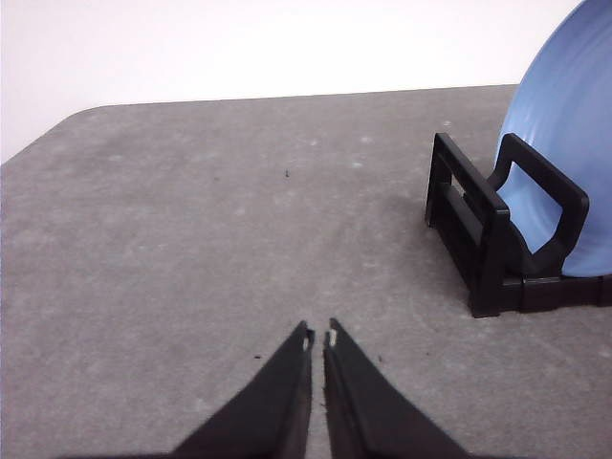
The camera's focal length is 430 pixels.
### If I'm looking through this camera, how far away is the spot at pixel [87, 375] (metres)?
0.258 metres.

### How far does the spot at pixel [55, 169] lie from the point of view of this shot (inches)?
19.9 inches.

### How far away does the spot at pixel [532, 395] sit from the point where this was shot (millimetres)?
About 232 millimetres from the camera.

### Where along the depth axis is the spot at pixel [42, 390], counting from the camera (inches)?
The camera is 9.9 inches from the spot at pixel [42, 390].

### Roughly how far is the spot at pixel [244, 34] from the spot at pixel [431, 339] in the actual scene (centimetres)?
That's roughly 55.9 centimetres.

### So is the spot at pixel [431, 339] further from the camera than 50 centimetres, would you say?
no

